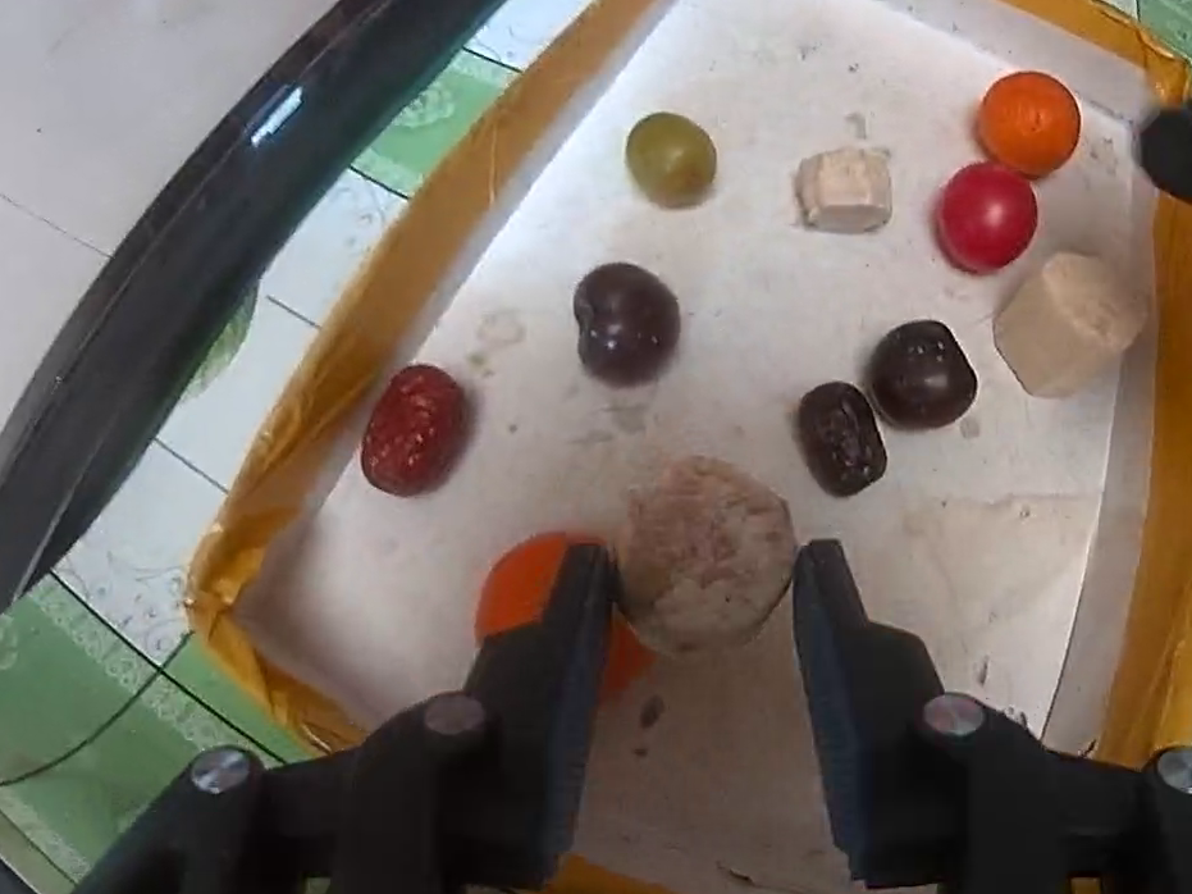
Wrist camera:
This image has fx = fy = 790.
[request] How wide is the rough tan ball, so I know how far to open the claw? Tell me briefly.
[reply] Looks like 1.1 inches.
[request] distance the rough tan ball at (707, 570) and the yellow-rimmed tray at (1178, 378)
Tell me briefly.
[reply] approx 5.8 inches
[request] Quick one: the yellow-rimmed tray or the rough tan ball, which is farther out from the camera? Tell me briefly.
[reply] The yellow-rimmed tray is further away.
